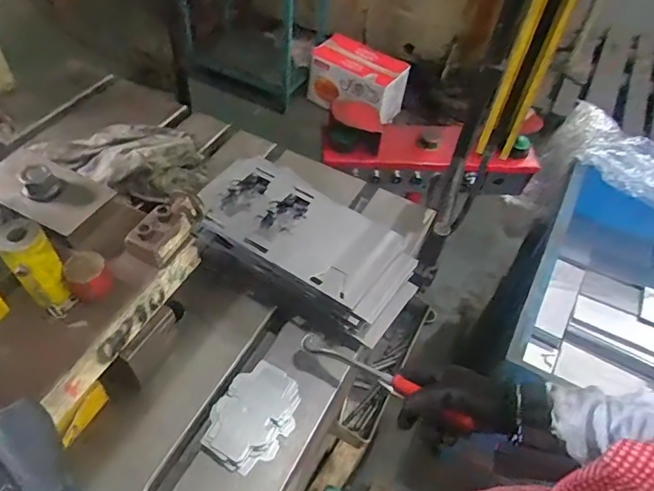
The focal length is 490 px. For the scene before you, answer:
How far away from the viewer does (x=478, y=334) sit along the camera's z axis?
184.9cm

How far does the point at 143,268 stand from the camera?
55.0 cm

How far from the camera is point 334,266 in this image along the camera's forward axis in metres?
0.634

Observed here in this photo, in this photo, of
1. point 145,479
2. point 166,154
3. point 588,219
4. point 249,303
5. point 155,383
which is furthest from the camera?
point 588,219

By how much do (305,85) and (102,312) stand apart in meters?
2.480

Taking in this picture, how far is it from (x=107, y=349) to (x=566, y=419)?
45.7cm

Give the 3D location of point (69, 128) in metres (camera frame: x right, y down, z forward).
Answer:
(-0.482, -0.219, 0.917)

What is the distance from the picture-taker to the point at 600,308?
4.820 ft

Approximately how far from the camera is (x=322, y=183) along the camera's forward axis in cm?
82.9

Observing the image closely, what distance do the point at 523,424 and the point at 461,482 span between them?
1.202 m

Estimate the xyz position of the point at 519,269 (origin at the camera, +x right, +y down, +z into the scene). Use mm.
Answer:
(642, 80, 1632)

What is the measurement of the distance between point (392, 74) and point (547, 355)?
170.2 centimetres

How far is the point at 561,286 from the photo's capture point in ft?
4.812

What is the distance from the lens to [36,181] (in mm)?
560

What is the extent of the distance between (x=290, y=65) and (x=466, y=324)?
1.653 meters

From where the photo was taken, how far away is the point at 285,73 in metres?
2.709

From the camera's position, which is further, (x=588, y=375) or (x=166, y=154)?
(x=588, y=375)

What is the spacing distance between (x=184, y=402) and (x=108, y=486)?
0.117 m

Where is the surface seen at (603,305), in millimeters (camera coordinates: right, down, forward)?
(831, 179, 1471)

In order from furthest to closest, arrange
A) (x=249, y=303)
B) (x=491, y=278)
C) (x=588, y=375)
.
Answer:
(x=491, y=278) → (x=588, y=375) → (x=249, y=303)

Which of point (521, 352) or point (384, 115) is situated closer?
point (521, 352)

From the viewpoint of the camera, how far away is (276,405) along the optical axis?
1.911ft
